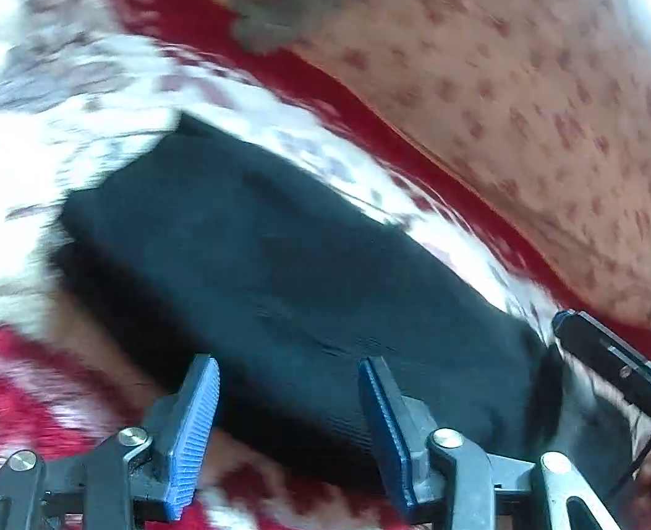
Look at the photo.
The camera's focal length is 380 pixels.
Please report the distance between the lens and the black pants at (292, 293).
0.163 m or so.
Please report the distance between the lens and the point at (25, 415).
0.102 m or so.
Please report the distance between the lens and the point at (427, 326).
0.205 m or so.
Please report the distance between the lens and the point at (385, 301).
0.195 m or so.
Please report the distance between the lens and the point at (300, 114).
0.327 m or so.
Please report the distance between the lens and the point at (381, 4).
0.391 m or so.
